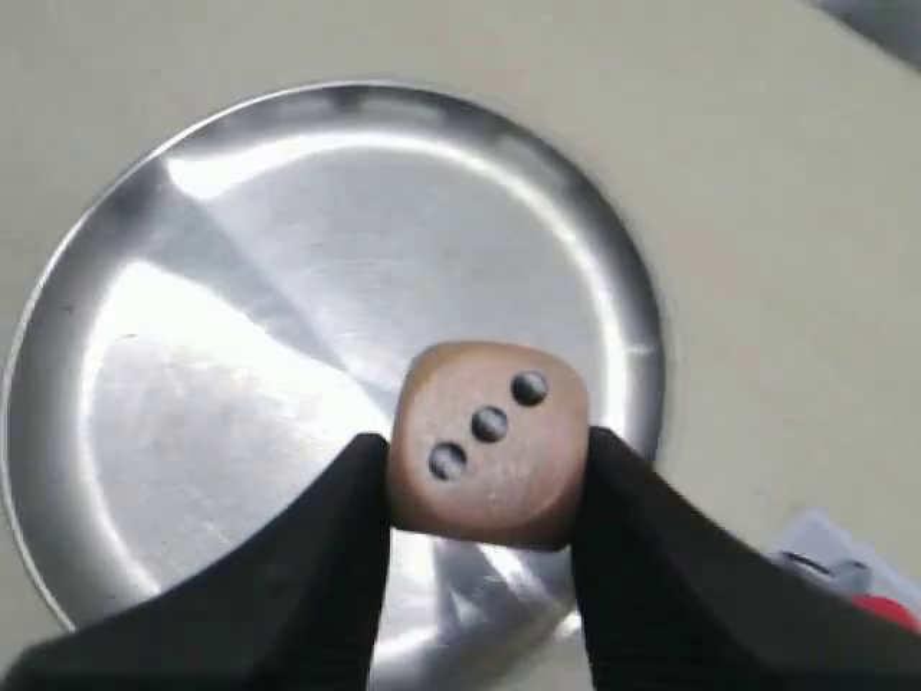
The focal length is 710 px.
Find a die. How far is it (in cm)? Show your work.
Location: (490, 448)
Endpoints: (474, 541), (505, 344)
Size in the image = sqrt((505 - 474)**2 + (541 - 344)**2) = 199 px
True size ~ 2.9 cm
Distance from the camera = focal length * true size / size in the image = 710 * 2.9 / 199 = 10.3 cm
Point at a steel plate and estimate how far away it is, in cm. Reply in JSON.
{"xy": [218, 362], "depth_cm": 28.7}
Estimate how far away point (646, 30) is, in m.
0.347
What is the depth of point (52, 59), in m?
0.330
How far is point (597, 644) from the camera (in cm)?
10.3
